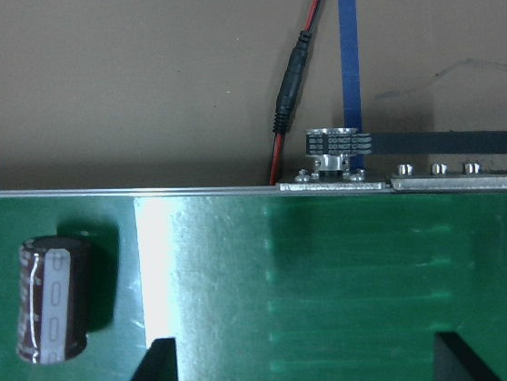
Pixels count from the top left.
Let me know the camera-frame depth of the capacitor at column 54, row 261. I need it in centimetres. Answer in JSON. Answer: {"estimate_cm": 19.7}
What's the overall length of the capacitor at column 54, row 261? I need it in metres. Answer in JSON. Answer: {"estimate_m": 0.060}
